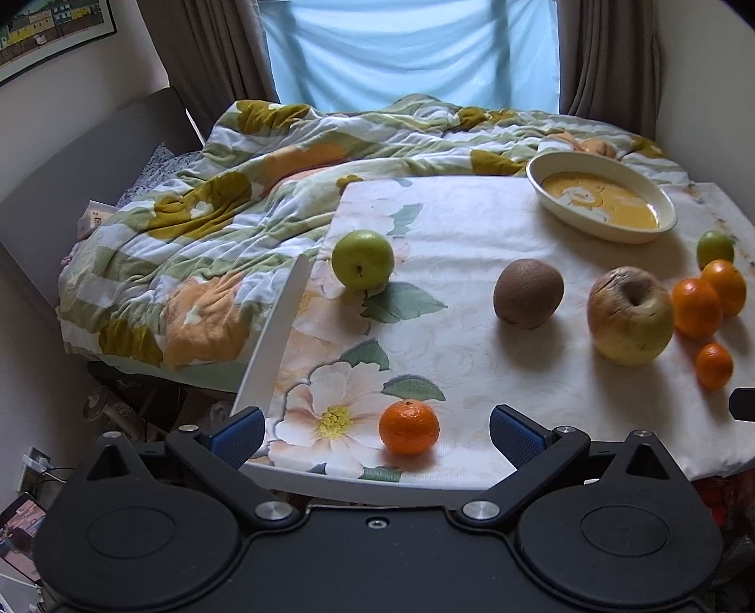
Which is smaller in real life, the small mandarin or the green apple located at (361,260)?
the small mandarin
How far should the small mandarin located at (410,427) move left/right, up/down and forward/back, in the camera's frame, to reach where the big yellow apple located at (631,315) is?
14.7cm right / 6.4cm up / 0.6cm back
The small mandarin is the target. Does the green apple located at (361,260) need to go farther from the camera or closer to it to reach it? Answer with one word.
closer
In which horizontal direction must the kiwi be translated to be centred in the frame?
left
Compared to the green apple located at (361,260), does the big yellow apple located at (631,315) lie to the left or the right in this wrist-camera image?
right
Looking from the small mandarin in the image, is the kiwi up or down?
up
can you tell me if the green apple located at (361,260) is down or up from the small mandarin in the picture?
up
